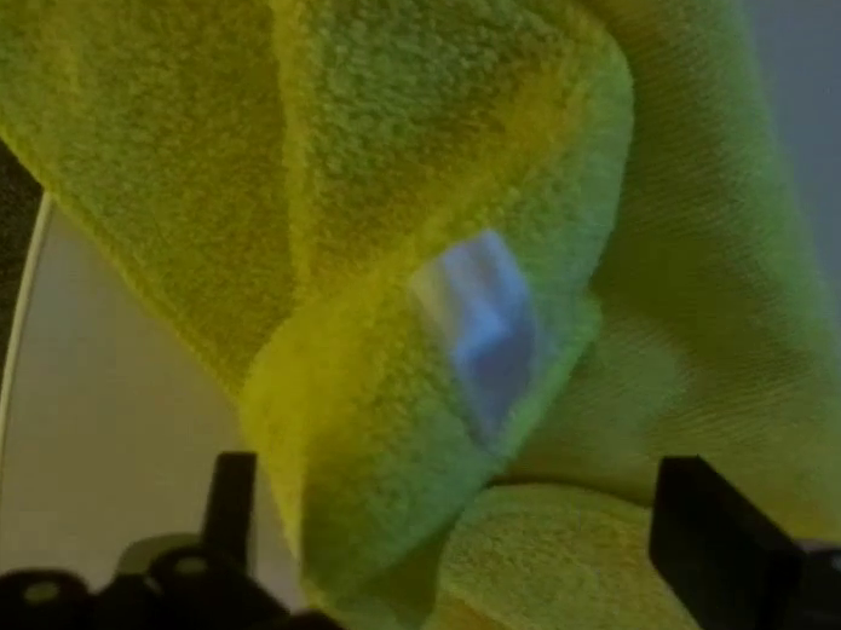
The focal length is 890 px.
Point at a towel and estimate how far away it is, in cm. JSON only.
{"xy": [437, 111], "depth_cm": 17.0}
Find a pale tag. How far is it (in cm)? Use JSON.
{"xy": [484, 330], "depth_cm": 17.3}
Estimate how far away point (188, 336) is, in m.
0.22
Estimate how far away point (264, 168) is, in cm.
18.9
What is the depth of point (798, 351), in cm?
20.9
